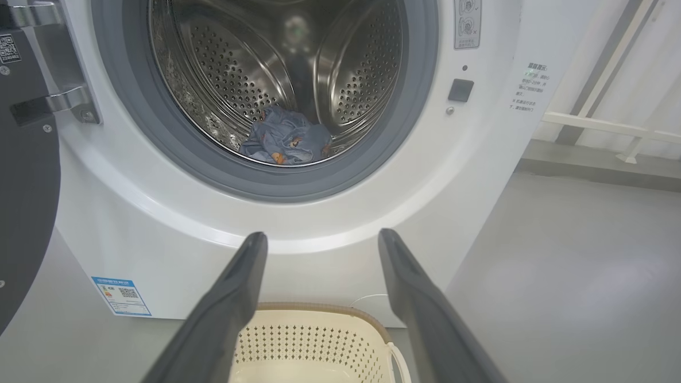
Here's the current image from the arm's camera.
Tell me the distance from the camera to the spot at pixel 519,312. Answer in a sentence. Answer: From the look of it, the spot at pixel 519,312 is 0.607 m from the camera.
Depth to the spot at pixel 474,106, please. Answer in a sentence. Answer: Along the camera's viewing axis, the spot at pixel 474,106 is 0.300 m out.
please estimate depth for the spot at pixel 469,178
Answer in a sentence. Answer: From the lens, the spot at pixel 469,178 is about 0.337 m away.
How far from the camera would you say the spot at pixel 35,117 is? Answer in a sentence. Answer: From the lens, the spot at pixel 35,117 is about 0.223 m away.
